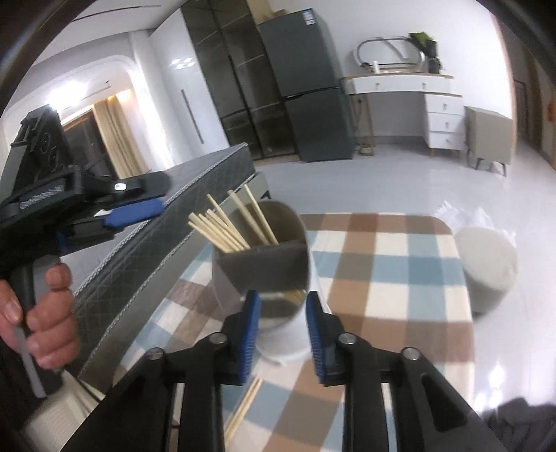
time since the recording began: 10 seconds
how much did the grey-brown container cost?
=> i can't tell its price from a photo.
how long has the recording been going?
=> it's been going for 10 seconds.
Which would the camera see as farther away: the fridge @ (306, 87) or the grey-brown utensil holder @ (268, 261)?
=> fridge
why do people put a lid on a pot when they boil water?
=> the lid keeps the heat in, so the water boils faster.
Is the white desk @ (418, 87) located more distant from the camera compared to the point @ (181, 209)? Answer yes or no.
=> yes
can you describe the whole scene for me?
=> a black gripper reaches over a table with a checked cloth in brown, blue and cream, where a grey-brown container full of pale sticks sits by a white one. a hand is holding a black device on the left. behind the table there's a bright room with a tall dark fridge, a white desk with drawers and a mirror on top.
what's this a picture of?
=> it shows a black gripper over a checked tablecloth, near a container of pale sticks, in a bright room with a fridge and a white desk.
